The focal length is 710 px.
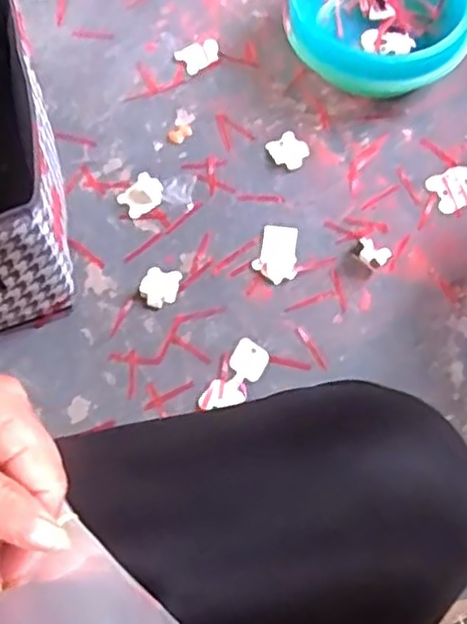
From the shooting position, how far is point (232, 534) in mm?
323

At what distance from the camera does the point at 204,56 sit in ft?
3.274

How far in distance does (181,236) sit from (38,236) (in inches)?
8.17

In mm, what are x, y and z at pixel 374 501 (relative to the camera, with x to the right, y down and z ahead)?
(64, 86, 316)

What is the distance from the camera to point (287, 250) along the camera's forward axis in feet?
2.821

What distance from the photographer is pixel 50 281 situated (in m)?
0.783

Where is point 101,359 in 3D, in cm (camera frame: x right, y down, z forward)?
(-14.8, 5.4, 81.4)

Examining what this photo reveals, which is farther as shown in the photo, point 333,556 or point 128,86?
point 128,86

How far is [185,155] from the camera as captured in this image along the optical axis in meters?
0.924

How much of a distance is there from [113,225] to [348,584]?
64.8 cm

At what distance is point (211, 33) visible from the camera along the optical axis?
1020mm

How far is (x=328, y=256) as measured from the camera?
2.811 ft

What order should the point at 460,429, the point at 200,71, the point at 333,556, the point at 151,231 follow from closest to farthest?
the point at 333,556 < the point at 460,429 < the point at 151,231 < the point at 200,71

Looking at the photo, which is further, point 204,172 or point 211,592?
point 204,172

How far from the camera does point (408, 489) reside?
318mm

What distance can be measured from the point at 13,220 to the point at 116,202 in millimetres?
232

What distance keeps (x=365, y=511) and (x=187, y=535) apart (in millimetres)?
82

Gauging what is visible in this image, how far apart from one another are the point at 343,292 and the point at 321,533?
54.3cm

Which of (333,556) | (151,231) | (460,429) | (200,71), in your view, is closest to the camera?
(333,556)

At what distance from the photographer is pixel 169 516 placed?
0.332 m

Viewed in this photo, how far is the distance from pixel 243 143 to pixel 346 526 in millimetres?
689

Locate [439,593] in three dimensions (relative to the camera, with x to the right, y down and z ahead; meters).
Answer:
(0.099, 0.135, 0.332)

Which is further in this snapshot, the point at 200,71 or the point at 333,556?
the point at 200,71
